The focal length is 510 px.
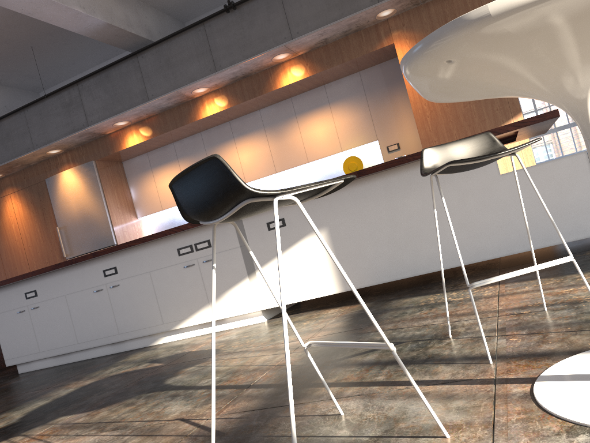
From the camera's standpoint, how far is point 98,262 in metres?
4.74

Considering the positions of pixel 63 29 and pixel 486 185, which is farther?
pixel 63 29

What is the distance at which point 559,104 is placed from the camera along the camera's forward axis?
1.33 meters

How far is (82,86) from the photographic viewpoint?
6643 mm

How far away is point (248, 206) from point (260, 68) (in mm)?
5364

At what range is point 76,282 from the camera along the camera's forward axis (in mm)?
4856

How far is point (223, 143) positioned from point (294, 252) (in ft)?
11.8

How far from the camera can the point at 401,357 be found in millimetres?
2144

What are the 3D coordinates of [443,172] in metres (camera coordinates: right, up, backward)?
(0.51, 0.24, -2.04)

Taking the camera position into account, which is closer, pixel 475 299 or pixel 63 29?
pixel 475 299

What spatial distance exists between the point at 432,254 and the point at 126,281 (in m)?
2.76

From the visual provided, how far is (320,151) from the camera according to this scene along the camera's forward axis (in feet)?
22.0

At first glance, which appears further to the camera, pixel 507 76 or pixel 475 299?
pixel 475 299

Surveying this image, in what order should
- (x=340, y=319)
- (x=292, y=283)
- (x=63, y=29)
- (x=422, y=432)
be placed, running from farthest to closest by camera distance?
(x=63, y=29)
(x=292, y=283)
(x=340, y=319)
(x=422, y=432)

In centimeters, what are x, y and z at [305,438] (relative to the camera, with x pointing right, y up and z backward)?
(-3, -63, -155)

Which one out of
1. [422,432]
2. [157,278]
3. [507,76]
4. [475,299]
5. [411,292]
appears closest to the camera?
[507,76]

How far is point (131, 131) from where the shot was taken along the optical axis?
7.04 m

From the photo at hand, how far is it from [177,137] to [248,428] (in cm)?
609

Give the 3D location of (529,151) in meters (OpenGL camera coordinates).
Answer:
(2.22, 0.85, -5.33)

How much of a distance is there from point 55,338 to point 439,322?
13.3 feet

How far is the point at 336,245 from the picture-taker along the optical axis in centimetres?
393

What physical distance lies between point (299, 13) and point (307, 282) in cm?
316

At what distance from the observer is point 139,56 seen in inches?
248
